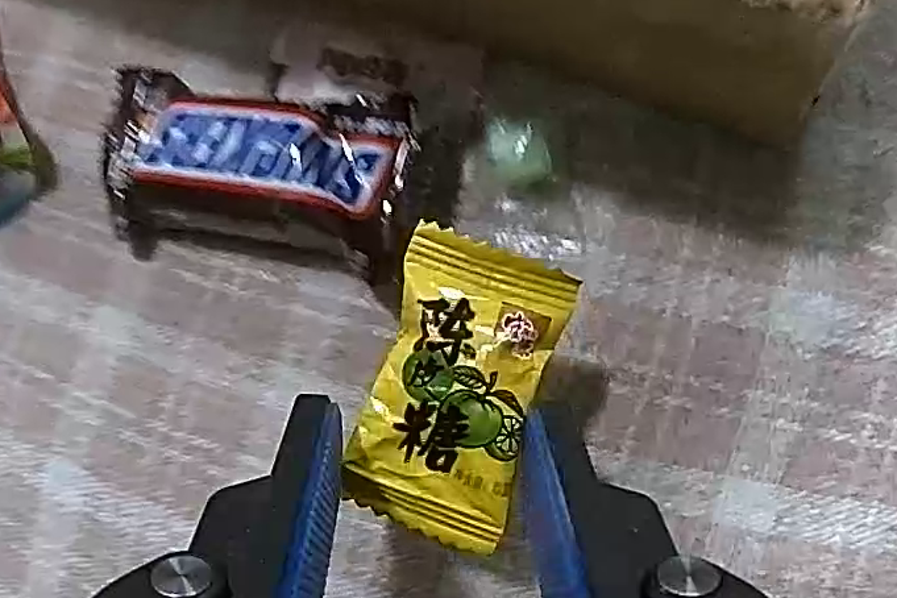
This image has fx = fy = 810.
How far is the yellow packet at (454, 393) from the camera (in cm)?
12.6
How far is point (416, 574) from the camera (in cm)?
15.2
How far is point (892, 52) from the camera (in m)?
0.156
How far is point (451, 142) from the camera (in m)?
0.172
